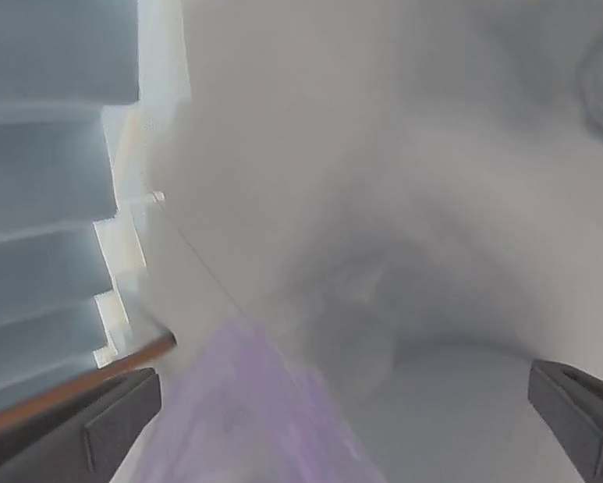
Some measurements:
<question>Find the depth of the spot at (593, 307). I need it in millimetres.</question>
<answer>230 mm</answer>
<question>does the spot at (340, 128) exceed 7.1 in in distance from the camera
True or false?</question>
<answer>True</answer>
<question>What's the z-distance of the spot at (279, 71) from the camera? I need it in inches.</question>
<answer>14 in</answer>
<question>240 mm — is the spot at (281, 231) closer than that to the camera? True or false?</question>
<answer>False</answer>
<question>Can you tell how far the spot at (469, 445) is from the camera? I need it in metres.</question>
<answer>0.32 m</answer>
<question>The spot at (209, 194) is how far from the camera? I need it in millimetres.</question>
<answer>482 mm</answer>
